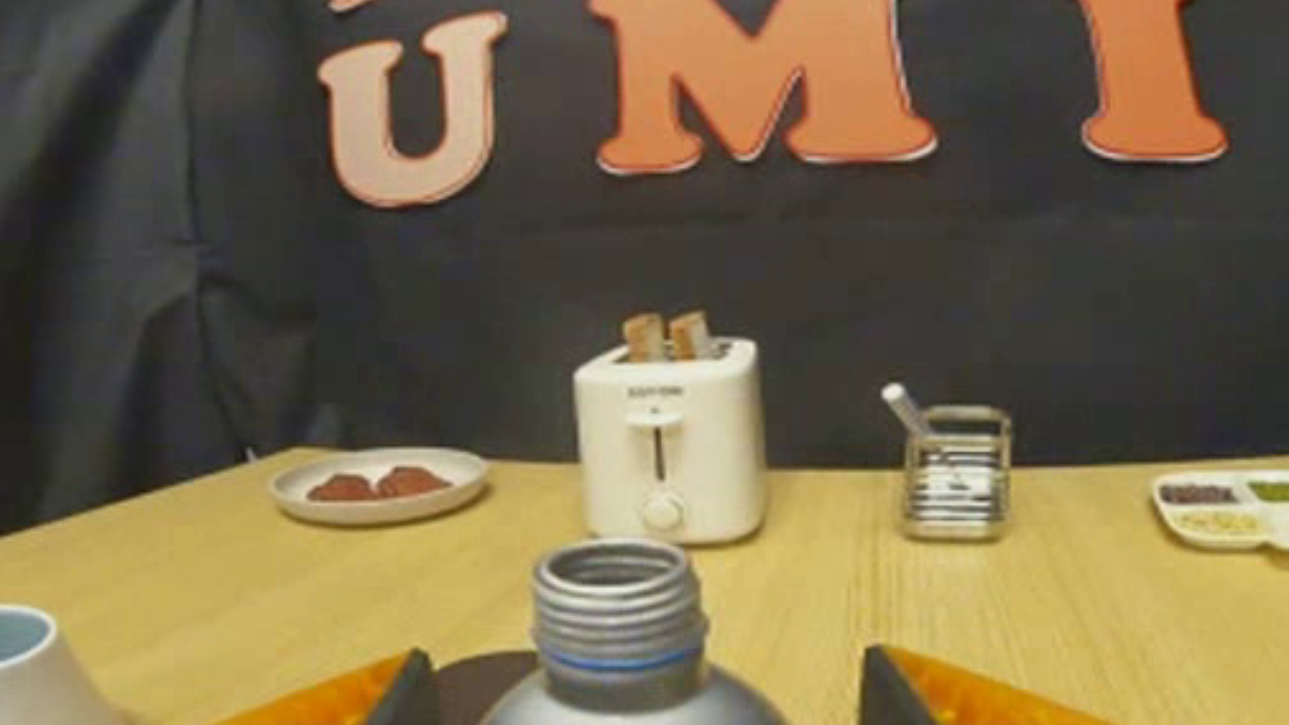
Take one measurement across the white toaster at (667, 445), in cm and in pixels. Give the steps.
Physical size ≈ 13.4 cm
Opposite edges: (581, 453), (762, 437)
Apparent size = √((762 − 581)² + (453 − 437)²) = 182 px
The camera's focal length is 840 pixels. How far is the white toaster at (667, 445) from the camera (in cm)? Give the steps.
Distance = focal length × physical size / apparent size = 840 × 13.4 / 182 = 61.8 cm
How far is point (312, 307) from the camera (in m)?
1.110
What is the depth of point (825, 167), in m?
0.850
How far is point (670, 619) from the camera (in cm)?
14.9
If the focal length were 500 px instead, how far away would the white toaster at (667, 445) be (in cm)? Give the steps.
Distance = focal length × physical size / apparent size = 500 × 13.4 / 182 = 36.8 cm
